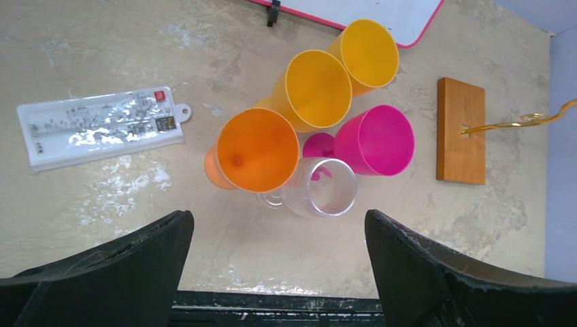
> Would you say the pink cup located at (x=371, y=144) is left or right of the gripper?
right
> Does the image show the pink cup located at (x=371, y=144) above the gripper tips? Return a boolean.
true
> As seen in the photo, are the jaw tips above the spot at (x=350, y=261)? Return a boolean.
true
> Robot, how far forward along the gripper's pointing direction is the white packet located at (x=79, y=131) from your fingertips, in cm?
19.7 cm
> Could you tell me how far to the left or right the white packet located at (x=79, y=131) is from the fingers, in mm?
261 mm to the left
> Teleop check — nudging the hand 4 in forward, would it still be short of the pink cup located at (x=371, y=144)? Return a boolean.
true
